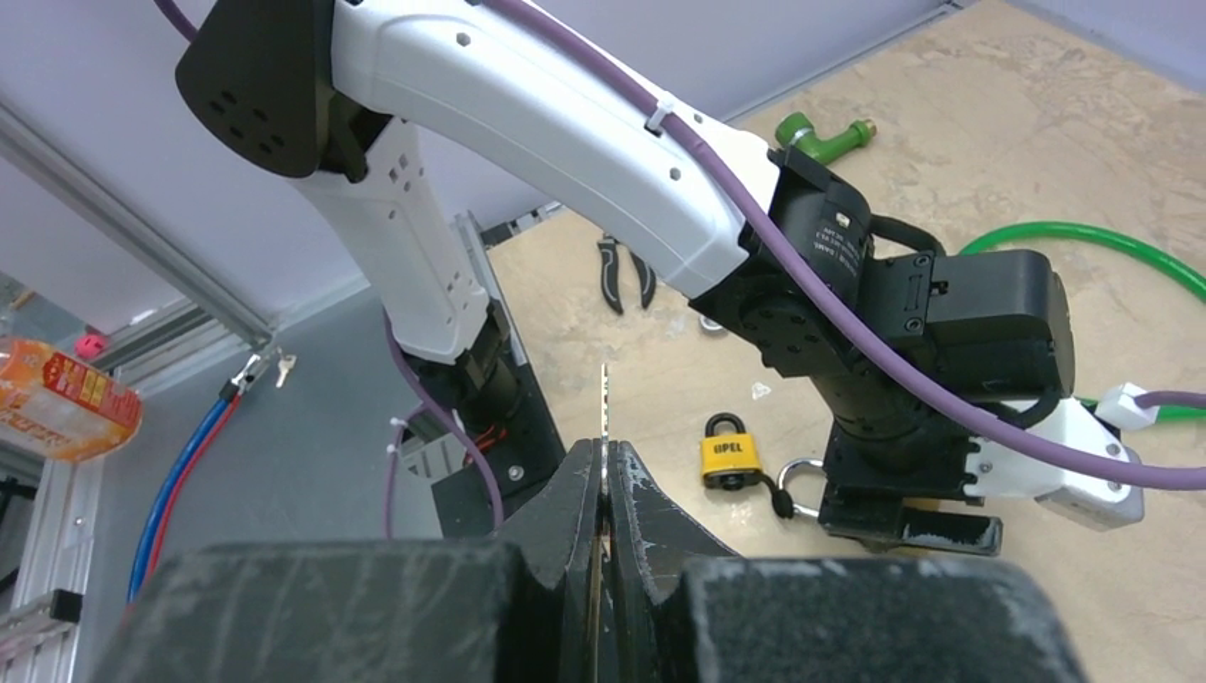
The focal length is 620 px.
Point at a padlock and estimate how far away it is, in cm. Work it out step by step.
Pixel: (726, 448)
Edges: (701, 451), (755, 451)
Apparent span = 755 - 701 = 54 px
True span ~ 4.3 cm
Depth = focal length * true span / apparent span = 620 * 4.3 / 54 = 49.4 cm
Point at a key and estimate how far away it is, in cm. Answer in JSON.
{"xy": [286, 362], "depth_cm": 71.8}
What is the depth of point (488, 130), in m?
0.250
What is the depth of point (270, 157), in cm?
28.5
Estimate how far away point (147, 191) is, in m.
0.616
